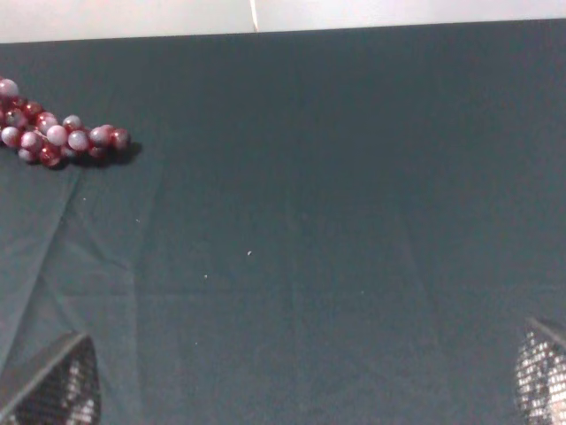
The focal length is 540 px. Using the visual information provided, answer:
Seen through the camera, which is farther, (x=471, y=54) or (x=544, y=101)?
(x=471, y=54)

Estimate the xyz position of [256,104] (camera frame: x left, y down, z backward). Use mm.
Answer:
(30, -114, -568)

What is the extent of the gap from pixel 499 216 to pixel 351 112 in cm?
18.2

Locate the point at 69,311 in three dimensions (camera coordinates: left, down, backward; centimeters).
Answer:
(16.6, 7.5, -42.0)

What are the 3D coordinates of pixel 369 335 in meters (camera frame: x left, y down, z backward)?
(-0.061, 0.088, -0.391)

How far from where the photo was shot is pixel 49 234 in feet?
1.545

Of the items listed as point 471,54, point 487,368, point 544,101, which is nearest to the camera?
point 487,368

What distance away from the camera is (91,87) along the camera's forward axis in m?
0.605

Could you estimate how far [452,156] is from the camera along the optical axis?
50.2 cm

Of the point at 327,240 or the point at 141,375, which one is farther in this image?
the point at 327,240

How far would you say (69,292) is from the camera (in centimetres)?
43.1

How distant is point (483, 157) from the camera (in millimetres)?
499

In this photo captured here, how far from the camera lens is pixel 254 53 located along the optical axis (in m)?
0.629

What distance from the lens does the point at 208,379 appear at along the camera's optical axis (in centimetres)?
37.7

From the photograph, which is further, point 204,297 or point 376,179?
point 376,179

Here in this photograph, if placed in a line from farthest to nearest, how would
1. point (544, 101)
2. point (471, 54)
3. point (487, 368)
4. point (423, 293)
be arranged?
point (471, 54), point (544, 101), point (423, 293), point (487, 368)

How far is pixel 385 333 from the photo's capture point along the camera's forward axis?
15.39 inches

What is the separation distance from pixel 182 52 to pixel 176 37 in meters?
0.035

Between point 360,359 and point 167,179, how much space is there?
0.246m

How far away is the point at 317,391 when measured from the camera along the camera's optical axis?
36.6 cm

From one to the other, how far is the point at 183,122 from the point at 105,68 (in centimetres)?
14.3

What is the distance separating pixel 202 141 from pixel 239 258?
5.97 inches

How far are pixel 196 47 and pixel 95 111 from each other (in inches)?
5.79
